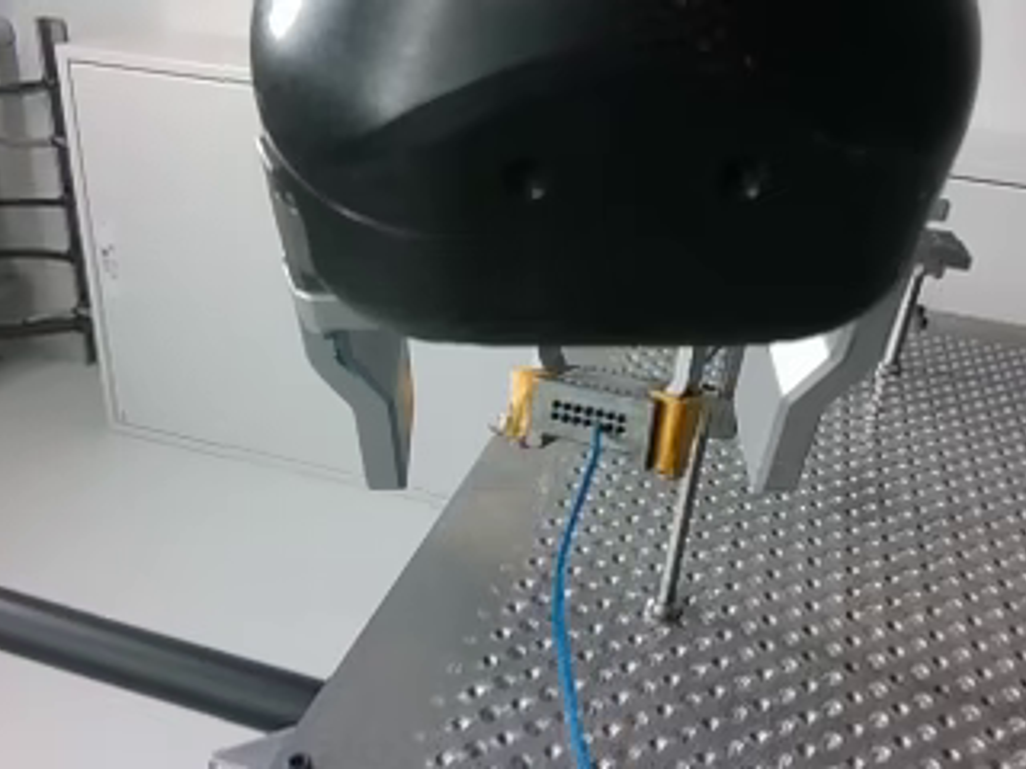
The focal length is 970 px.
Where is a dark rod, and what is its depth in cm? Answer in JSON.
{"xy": [165, 668], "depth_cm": 47.0}
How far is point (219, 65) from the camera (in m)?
1.539
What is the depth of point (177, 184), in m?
1.640
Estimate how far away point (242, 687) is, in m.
0.463
